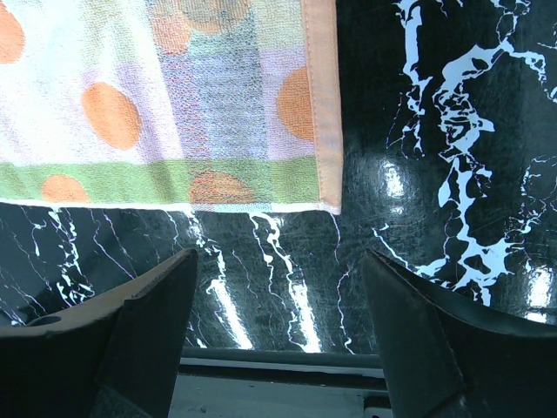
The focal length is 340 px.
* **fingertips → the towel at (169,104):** 12.4 cm
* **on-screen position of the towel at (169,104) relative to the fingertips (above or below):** above
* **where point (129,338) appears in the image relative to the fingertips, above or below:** below
